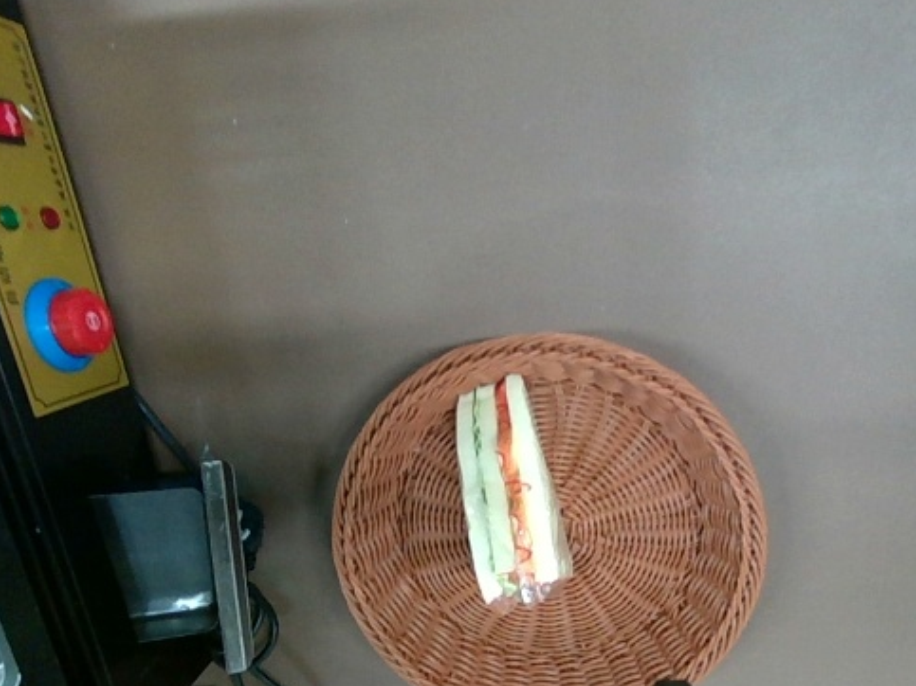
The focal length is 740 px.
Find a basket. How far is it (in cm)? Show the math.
Location: (657, 489)
Opposite edges: (334, 532), (765, 532)
Size in the image = 765 - 334 = 431 px
Real size ≈ 29.1 cm
Depth = focal length · real size / size in the image = 740 · 29.1 / 431 = 50.0 cm
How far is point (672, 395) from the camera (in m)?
0.460
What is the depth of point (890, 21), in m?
0.441
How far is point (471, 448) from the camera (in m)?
0.474
